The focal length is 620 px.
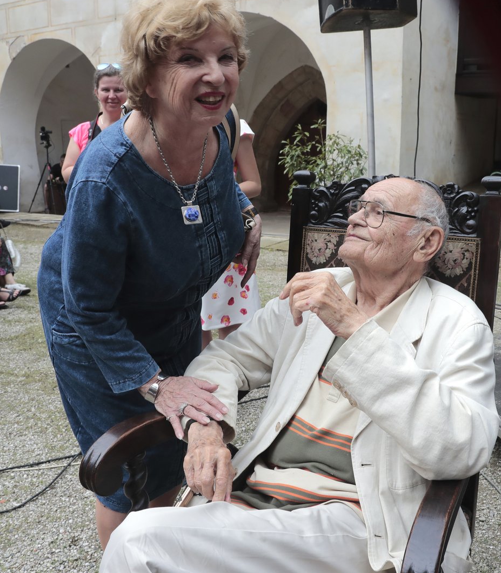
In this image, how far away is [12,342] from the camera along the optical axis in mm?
4567

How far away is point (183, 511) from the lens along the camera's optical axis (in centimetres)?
143

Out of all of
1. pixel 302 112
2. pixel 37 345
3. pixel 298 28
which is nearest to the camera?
pixel 37 345

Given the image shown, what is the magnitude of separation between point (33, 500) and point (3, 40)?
1056cm

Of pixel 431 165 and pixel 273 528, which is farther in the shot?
pixel 431 165

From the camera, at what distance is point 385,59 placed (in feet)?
24.3

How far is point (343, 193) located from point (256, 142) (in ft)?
35.5

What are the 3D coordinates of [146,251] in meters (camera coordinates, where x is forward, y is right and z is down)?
(1.53, -0.26, -0.09)

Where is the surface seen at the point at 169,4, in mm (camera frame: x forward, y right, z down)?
(1372, -179, -628)

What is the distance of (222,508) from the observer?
4.83 ft

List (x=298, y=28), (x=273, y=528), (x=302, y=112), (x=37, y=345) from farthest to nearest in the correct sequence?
(x=302, y=112) → (x=298, y=28) → (x=37, y=345) → (x=273, y=528)

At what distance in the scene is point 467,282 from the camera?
187 cm

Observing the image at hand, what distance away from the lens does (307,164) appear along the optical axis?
843cm

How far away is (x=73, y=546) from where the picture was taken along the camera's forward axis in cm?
227

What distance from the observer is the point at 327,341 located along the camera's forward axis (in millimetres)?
1759

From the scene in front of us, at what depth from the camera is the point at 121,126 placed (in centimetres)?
156

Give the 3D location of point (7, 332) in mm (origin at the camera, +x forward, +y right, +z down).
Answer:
(4811, -1896, 360)

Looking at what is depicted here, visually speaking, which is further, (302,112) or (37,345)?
(302,112)

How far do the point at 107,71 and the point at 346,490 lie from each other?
7.66ft

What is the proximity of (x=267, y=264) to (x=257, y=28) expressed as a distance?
5.20 m

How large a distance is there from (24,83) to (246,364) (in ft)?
37.5

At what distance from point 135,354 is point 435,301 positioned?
814mm
